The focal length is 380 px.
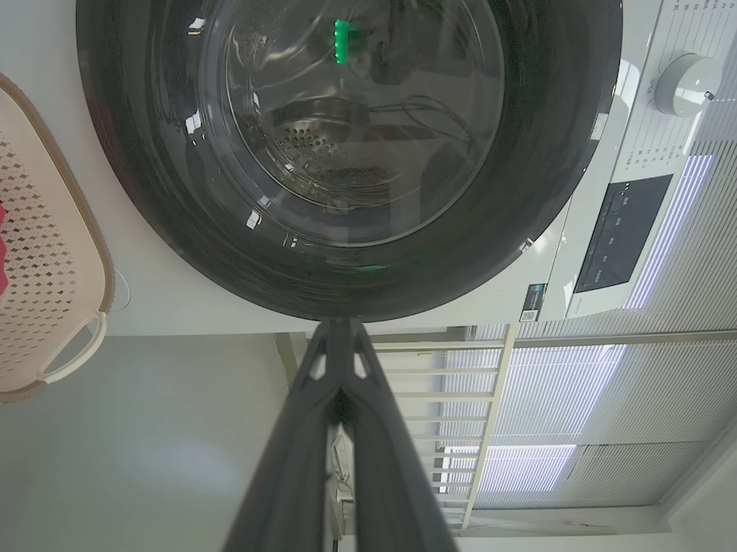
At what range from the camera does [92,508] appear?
554 millimetres

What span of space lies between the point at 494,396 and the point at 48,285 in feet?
6.311

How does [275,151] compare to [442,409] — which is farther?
[442,409]

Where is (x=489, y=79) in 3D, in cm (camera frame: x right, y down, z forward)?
(11.9, -19.3, 36.6)

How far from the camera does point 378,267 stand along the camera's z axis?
440 millimetres

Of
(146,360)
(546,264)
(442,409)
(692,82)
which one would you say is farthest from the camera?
(442,409)

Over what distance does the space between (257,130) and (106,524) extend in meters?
0.688

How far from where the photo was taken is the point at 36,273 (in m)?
0.426

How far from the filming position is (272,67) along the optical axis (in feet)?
1.244

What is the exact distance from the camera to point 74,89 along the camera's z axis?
345mm

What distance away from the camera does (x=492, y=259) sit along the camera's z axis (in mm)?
420

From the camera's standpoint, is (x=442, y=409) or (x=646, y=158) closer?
(x=646, y=158)

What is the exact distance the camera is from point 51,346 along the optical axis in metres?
0.364

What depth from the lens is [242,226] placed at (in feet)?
1.339

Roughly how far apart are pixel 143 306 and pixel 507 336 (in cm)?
157.0

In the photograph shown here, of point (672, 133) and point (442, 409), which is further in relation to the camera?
point (442, 409)

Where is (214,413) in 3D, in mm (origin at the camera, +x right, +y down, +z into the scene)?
(-422, 381, 1000)

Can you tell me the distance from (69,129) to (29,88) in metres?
0.053

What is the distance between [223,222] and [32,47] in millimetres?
252

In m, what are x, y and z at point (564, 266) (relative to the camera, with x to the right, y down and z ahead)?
(0.237, -0.011, 0.466)

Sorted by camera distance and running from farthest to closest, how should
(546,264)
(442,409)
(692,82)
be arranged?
(442,409)
(546,264)
(692,82)

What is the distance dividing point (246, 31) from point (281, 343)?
1.406m

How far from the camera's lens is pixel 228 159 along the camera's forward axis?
0.403 meters
